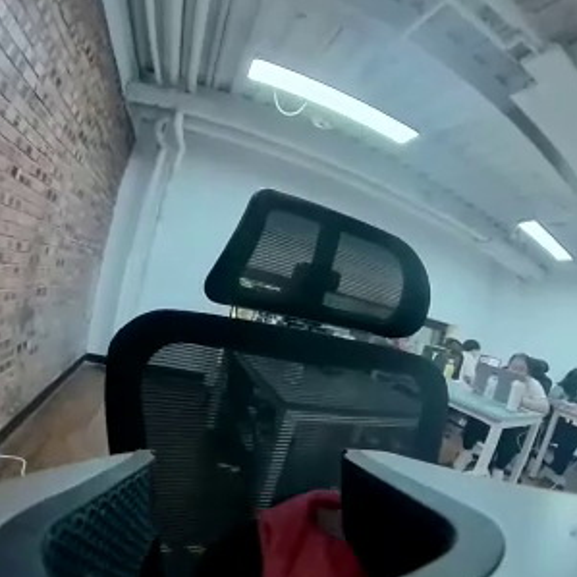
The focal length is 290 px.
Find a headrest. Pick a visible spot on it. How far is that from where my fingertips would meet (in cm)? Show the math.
Where the fingertips would meet: at (268, 448), depth ~ 11.0 cm
Headrest: at (294, 257), depth ~ 39.4 cm
Forward = object depth - fingertip depth = 39.4 - 11.0 = 28.4 cm
Right of the fingertips ~ 5.6 cm
Down from the fingertips ~ -13.2 cm
Total distance = sqrt(forward**2 + right**2 + down**2) = sqrt(28.4**2 + 5.6**2 + (-13.2)**2) = 31.8 cm
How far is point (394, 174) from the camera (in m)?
2.608
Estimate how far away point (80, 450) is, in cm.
142.6
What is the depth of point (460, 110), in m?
1.763
